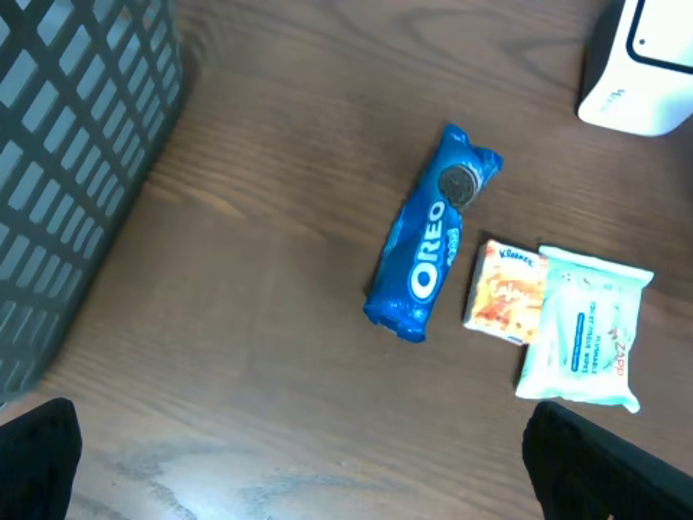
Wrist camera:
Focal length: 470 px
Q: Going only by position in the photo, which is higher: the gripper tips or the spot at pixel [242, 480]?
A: The gripper tips are higher in the photo.
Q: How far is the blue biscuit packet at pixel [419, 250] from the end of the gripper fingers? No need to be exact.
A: The gap is 30 centimetres.
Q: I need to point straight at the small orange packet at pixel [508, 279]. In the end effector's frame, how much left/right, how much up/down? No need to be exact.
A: The alignment correction needed for the small orange packet at pixel [508, 279] in the gripper's frame is 17 centimetres to the right and 10 centimetres down.
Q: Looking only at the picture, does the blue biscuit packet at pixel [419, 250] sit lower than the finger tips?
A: No.
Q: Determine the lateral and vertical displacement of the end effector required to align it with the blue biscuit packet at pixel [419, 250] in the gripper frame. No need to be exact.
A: Move the gripper 10 centimetres to the right and 9 centimetres down.
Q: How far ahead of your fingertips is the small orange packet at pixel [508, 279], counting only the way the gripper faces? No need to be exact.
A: Still 25 centimetres.
